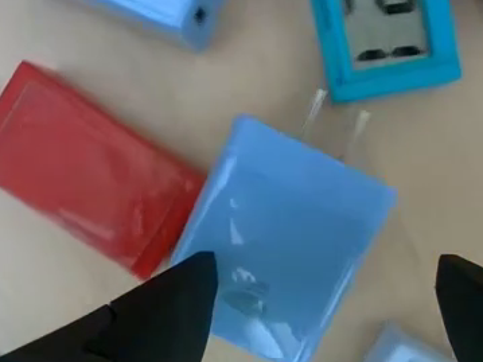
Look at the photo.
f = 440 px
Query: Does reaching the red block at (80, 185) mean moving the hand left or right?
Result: left
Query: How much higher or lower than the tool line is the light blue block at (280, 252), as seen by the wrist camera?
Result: 0.6 centimeters up
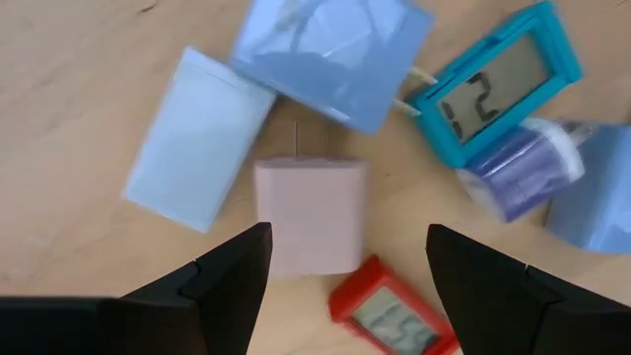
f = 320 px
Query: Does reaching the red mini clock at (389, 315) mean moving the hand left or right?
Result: right
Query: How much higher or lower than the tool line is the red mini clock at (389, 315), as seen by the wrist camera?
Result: 6.6 centimeters down
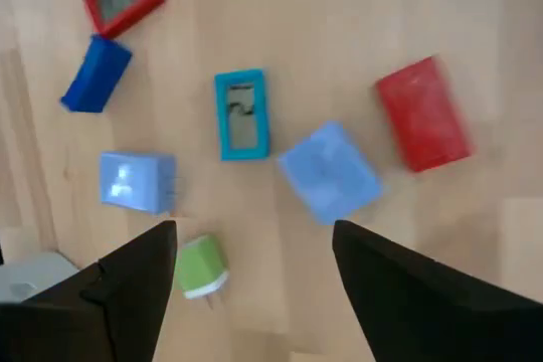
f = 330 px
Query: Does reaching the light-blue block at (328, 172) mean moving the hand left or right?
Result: right
